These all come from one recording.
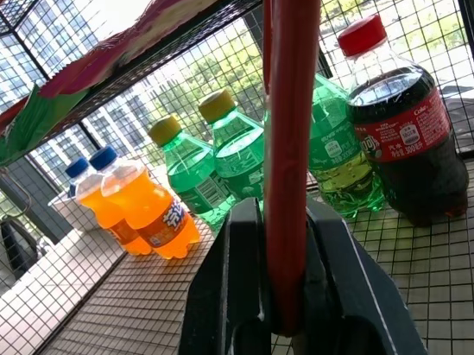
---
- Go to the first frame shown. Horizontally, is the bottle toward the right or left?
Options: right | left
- right
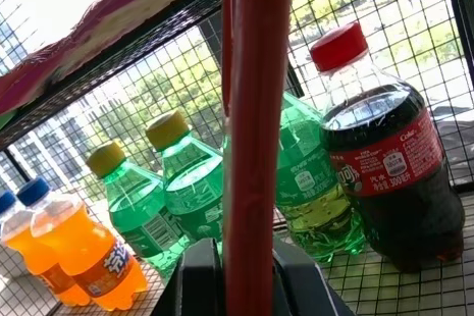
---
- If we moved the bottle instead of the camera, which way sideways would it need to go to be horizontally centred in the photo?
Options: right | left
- left
